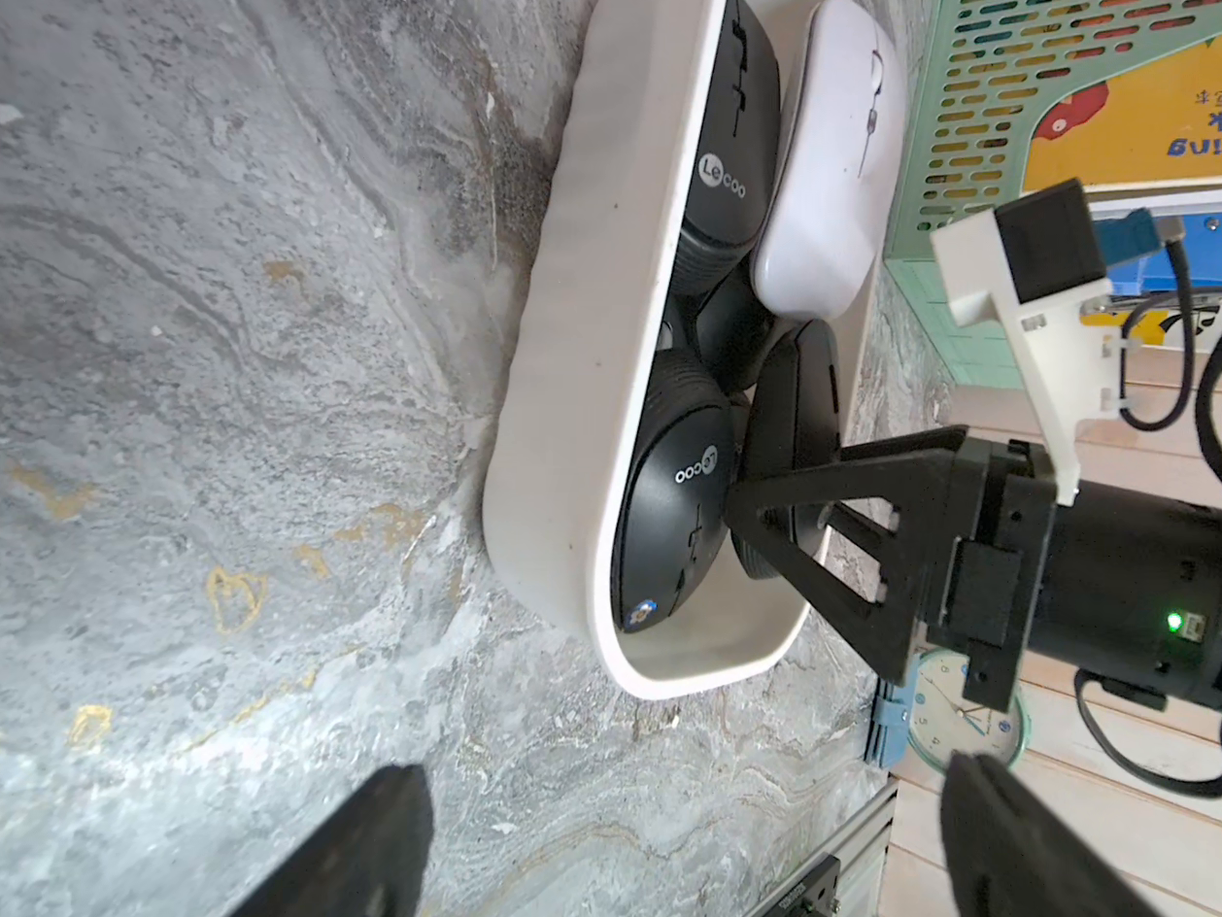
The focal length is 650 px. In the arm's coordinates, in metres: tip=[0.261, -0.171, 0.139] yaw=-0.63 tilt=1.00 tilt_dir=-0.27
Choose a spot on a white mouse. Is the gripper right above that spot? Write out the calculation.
White mouse: at (841, 149)
Where the gripper would land: (274, 576)
Gap right in the image ≈ 0.176 m
Gap up in the image ≈ 0.116 m
Image right, in the arm's axes = (cos(yaw), sin(yaw)) = (cos(-0.63), sin(-0.63)) = (0.808, -0.589)
Image up, in the arm's axes = (-sin(yaw), cos(yaw)) = (0.589, 0.808)
Move = gap right × image right + gap up × image up = 0.176 × (0.808, -0.589) + 0.116 × (0.589, 0.808) = (0.211, -0.010) m
New position = tip + move = (0.261, -0.171) + (0.211, -0.010) = (0.472, -0.181) m
Distance to move = √(0.211² + (-0.010)²) = 0.211 m
Lined up (within 0.02 m)? 0.211 ≥ 0.02, so no
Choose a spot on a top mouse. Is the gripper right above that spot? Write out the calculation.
Top mouse: at (737, 145)
Where the gripper would land: (274, 576)
Gap right in the image ≈ 0.119 m
Gap up in the image ≈ 0.109 m
Image right, in the arm's axes = (cos(yaw), sin(yaw)) = (cos(-0.63), sin(-0.63)) = (0.808, -0.589)
Image up, in the arm's axes = (-sin(yaw), cos(yaw)) = (0.589, 0.808)
Move = gap right × image right + gap up × image up = 0.119 × (0.808, -0.589) + 0.109 × (0.589, 0.808) = (0.160, 0.018) m
New position = tip + move = (0.261, -0.171) + (0.160, 0.018) = (0.421, -0.153) m
Distance to move = √(0.160² + 0.018²) = 0.161 m
Lined up (within 0.02 m)? 0.161 ≥ 0.02, so no
